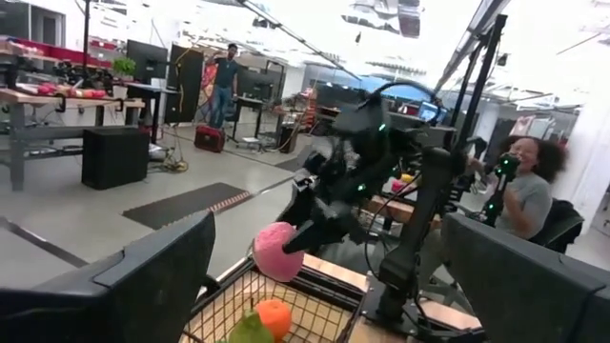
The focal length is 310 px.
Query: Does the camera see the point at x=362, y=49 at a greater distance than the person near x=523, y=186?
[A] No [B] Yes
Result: [B]
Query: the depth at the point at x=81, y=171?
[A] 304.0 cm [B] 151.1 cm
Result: [A]
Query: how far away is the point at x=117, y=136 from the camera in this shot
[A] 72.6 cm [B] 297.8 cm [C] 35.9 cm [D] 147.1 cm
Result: [B]
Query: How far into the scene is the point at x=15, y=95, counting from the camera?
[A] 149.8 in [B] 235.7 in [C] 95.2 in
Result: [C]
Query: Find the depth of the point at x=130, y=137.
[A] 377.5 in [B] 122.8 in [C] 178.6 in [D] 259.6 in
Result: [B]
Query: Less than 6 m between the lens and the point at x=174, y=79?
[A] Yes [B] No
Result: [A]
